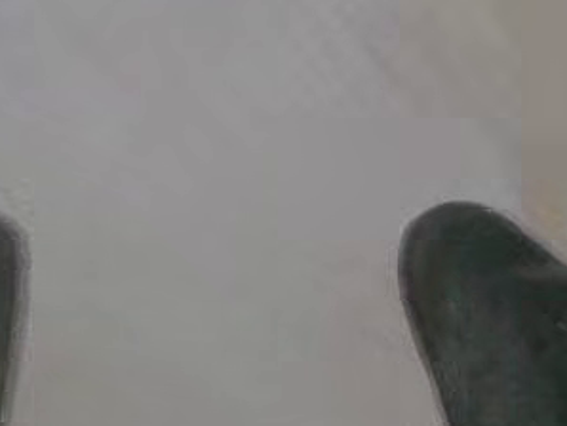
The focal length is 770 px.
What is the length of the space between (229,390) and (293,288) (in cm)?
6.0

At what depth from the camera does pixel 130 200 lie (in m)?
0.216

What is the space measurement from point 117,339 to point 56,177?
0.066m

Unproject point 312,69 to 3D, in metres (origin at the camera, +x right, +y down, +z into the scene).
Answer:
(0.006, -0.029, 0.160)

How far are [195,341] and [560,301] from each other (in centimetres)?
17.1

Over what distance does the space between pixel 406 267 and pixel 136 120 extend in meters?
0.105

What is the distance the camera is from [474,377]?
8.4 centimetres

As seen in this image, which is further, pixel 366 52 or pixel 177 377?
pixel 177 377

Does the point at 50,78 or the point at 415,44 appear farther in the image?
the point at 50,78

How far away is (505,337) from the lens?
0.079 metres

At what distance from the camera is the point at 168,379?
0.259 metres

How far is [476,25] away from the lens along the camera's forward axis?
5.44 inches

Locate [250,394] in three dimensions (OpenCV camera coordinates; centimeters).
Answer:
(-1.0, 5.5, 23.6)

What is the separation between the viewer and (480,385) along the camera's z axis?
0.083 m

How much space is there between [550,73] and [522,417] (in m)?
0.078

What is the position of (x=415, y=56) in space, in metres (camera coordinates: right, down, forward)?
(0.024, -0.029, 0.147)

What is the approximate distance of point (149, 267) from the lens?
0.229 m

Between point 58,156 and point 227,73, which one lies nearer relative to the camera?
point 227,73

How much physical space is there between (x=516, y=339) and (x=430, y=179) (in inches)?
3.41

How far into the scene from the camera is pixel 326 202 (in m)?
0.177

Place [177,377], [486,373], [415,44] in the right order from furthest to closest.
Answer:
[177,377] > [415,44] > [486,373]

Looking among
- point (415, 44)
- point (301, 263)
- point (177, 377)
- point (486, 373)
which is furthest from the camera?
point (177, 377)

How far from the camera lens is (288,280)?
19.8 centimetres
